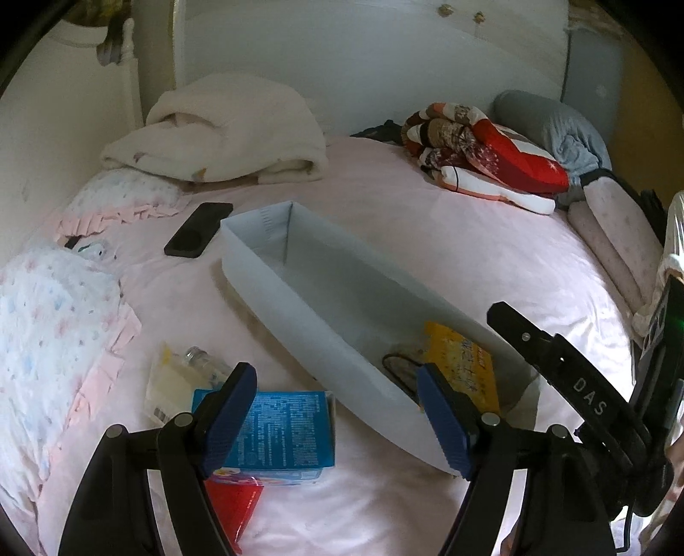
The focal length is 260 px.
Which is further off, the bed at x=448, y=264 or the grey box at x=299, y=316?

The bed.

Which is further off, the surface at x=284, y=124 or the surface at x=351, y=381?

The surface at x=284, y=124.

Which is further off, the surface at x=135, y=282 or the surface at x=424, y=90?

The surface at x=424, y=90.

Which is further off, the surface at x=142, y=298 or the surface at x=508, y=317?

The surface at x=142, y=298.

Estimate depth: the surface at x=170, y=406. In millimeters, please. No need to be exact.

195 mm.

